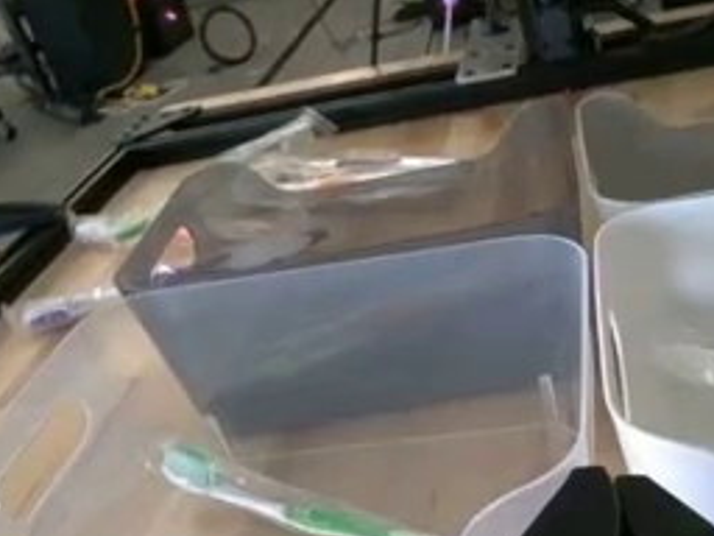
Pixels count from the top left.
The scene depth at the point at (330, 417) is 15.9 inches.
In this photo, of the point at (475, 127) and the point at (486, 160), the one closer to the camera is the point at (486, 160).
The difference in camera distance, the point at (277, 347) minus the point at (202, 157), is -17.0 inches.
